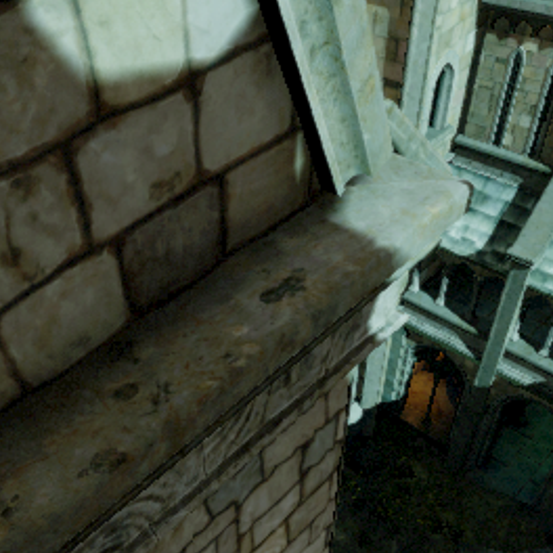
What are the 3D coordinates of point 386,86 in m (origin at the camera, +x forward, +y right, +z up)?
(17.01, 2.46, 4.37)

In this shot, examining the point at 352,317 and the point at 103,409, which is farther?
the point at 352,317

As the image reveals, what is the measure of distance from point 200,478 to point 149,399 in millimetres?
688

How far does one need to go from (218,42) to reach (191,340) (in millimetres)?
847

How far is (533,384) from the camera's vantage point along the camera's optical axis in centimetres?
1981

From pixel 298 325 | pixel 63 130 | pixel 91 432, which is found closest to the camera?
pixel 63 130

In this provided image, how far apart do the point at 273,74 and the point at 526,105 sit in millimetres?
17075

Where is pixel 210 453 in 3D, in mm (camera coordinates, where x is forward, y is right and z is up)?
(2397, -251, -659)

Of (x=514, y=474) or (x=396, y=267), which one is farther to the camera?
(x=514, y=474)

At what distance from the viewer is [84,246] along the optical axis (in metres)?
1.79

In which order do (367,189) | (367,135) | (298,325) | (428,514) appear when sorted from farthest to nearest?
(428,514) > (367,189) > (367,135) > (298,325)

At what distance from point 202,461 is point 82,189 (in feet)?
3.76

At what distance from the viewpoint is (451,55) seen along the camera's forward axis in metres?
17.3

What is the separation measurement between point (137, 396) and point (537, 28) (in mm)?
17057

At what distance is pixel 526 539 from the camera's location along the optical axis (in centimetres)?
2174

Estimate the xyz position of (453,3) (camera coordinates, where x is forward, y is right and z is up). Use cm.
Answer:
(1630, 375, 592)

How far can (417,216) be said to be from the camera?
2.55 meters

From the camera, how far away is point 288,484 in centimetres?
380

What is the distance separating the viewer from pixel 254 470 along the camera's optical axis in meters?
3.37

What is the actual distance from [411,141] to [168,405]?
173cm

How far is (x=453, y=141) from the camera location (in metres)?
19.6

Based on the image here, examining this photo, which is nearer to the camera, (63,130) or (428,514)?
(63,130)

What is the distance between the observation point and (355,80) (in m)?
2.27
